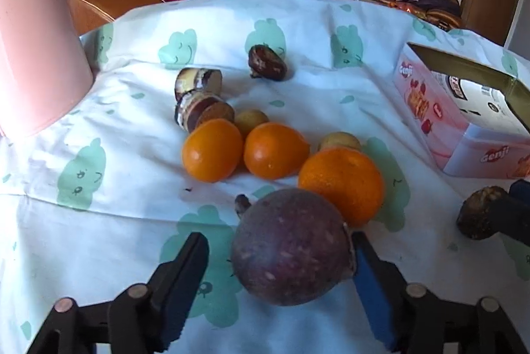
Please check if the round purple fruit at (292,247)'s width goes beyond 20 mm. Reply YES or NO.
YES

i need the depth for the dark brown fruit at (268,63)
237 mm

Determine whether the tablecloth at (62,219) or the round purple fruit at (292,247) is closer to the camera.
the round purple fruit

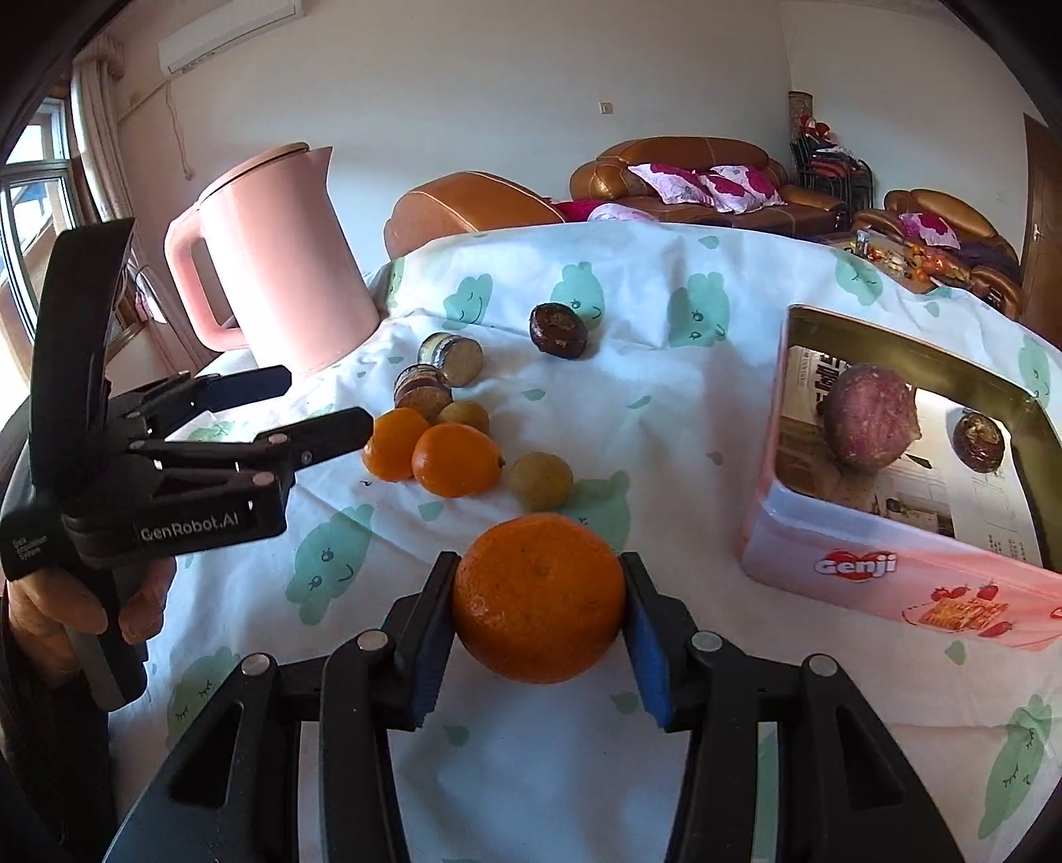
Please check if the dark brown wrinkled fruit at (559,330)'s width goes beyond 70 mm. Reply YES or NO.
NO

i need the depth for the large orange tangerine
91 mm

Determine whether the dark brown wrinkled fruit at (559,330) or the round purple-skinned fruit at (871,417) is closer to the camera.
the round purple-skinned fruit

